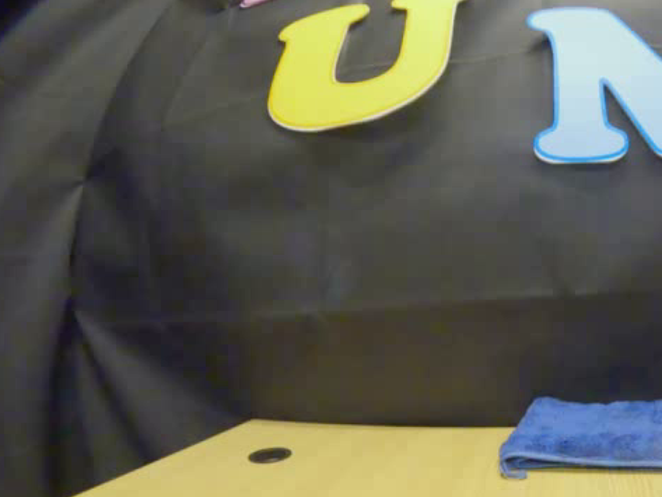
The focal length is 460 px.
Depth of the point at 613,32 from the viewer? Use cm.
51 centimetres

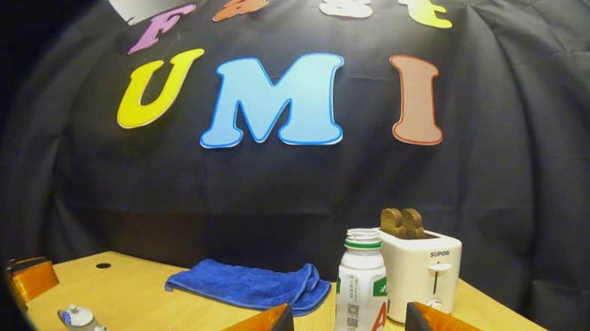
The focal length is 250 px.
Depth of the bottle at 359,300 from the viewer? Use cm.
19 centimetres

